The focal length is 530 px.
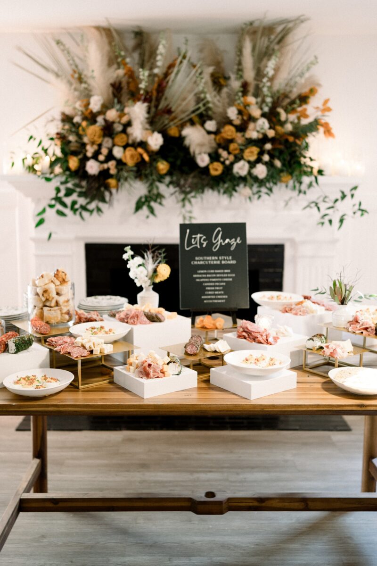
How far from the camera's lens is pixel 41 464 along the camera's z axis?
246cm

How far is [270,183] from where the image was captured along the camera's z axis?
4.01 m

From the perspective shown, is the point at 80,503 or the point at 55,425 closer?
the point at 80,503

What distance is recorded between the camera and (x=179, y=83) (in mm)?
3865

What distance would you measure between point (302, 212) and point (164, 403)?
9.57ft

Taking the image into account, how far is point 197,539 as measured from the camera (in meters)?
2.24

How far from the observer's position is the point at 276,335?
6.30 feet

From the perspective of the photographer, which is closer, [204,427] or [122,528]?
[122,528]

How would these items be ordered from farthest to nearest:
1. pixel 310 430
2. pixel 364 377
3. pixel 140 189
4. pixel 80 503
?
pixel 140 189
pixel 310 430
pixel 80 503
pixel 364 377

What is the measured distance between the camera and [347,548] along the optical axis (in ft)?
7.15

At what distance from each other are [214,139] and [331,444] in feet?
7.33

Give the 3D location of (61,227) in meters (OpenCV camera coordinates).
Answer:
(-0.99, -0.43, 4.11)

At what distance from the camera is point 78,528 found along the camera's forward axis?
2.32 meters

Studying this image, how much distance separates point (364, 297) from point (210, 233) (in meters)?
0.65

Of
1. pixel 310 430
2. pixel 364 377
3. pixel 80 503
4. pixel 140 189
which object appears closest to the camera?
pixel 364 377

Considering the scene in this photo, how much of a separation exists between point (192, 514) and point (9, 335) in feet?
4.23

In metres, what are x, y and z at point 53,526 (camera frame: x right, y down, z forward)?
(-0.60, 1.07, 2.33)

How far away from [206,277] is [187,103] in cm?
223

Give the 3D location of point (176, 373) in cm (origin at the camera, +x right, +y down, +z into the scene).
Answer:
(-4, 28, 164)

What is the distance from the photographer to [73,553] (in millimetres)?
2141

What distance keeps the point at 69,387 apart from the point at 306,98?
3.07 m

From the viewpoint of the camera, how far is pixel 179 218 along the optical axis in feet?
13.4
